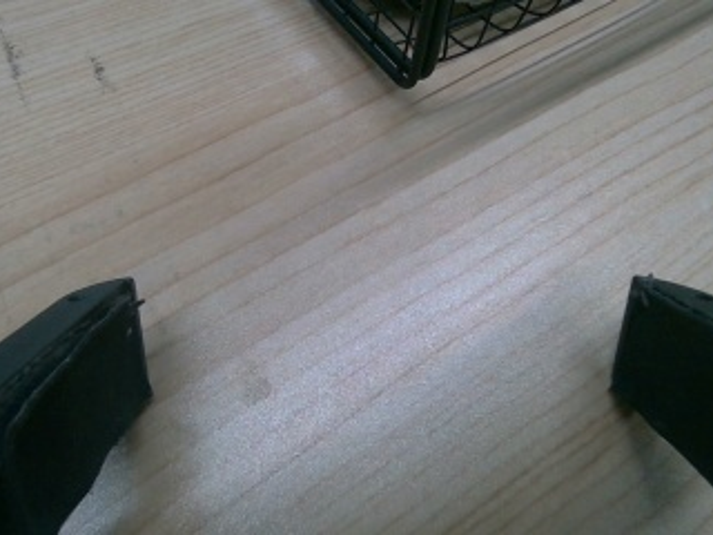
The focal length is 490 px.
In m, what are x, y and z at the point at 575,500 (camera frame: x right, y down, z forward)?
(0.039, 0.042, 0.089)

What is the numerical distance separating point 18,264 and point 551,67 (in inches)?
5.74

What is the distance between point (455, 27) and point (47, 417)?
0.132 metres

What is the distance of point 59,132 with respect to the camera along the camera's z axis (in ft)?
0.398

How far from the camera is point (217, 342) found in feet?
0.324

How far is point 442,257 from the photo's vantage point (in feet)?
0.361

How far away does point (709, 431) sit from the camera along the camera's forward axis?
73mm

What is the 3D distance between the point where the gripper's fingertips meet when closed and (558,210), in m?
0.049

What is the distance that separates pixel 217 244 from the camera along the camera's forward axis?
109 millimetres

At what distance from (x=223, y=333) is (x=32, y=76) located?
97 mm

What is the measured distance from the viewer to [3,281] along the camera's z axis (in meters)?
0.102

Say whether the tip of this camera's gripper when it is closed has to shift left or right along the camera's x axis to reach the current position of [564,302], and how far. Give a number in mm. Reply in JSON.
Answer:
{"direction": "right", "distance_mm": 42}

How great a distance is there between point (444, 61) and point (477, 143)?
3.0cm

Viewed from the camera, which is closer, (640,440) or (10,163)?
(640,440)

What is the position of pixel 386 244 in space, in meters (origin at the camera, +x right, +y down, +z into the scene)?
(0.007, -0.005, 0.111)

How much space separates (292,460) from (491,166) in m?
0.083

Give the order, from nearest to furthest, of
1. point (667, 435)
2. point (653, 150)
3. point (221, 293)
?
1. point (667, 435)
2. point (221, 293)
3. point (653, 150)

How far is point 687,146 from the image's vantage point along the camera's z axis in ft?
0.417

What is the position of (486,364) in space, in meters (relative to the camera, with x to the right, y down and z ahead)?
(0.026, 0.020, 0.099)

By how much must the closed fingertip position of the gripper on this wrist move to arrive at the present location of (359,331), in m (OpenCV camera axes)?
(-0.002, 0.006, -0.013)

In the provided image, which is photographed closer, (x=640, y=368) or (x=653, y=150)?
(x=640, y=368)

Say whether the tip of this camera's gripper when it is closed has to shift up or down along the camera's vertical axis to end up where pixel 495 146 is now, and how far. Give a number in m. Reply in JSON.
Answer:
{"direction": "up", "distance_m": 0.038}

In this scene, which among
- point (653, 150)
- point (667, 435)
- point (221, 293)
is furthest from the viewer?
point (653, 150)

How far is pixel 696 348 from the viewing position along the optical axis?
0.073 meters

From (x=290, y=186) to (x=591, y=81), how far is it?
8.9 cm

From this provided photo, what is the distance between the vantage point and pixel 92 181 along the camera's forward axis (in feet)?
0.377
